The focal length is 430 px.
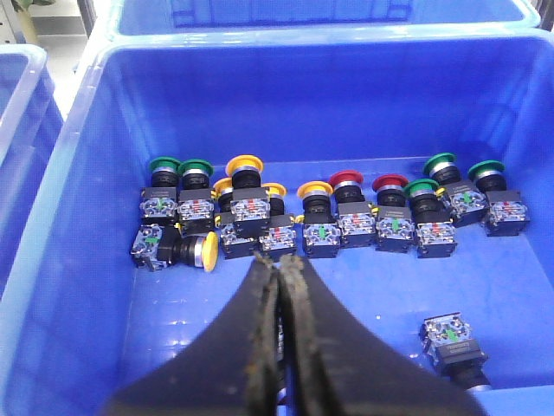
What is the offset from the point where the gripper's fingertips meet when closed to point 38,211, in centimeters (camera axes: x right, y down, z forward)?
(-14.5, -2.0, 14.6)

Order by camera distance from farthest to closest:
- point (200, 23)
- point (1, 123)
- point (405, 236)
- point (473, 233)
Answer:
point (200, 23)
point (473, 233)
point (405, 236)
point (1, 123)

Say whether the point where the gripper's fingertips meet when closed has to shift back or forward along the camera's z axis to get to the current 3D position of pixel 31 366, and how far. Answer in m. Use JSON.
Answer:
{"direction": "forward", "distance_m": 0.111}

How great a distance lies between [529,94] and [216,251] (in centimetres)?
34.3

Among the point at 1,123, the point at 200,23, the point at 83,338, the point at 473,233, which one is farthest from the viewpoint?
the point at 200,23

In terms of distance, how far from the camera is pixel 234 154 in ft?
1.588

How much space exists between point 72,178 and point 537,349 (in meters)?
0.395

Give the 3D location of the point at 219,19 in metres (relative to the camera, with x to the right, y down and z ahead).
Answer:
(-0.092, -0.270, 0.678)

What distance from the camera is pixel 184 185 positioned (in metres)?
0.445

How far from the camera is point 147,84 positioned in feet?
1.325

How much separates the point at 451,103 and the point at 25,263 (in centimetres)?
40.7

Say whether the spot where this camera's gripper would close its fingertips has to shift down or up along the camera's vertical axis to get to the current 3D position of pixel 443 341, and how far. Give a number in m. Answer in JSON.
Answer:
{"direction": "down", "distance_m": 0.088}

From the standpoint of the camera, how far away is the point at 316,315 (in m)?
0.081

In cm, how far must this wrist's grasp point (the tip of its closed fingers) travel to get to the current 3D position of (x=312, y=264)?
31.2

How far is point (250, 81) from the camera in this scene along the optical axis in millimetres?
410

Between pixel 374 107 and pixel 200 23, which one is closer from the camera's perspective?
pixel 374 107

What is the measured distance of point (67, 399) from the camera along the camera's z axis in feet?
0.859

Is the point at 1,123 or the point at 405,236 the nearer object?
the point at 1,123

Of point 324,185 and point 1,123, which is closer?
point 1,123

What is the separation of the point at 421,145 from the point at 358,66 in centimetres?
14.2

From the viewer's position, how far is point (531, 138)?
0.425 m

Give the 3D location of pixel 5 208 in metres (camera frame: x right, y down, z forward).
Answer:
(-0.185, 0.012, 0.293)

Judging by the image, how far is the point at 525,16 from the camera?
16.72 inches

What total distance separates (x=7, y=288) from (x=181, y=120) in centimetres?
24.8

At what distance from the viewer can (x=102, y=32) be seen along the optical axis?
1.343 feet

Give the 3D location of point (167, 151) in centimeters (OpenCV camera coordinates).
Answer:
(-12.1, -4.3, 47.0)

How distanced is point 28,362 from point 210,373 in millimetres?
212
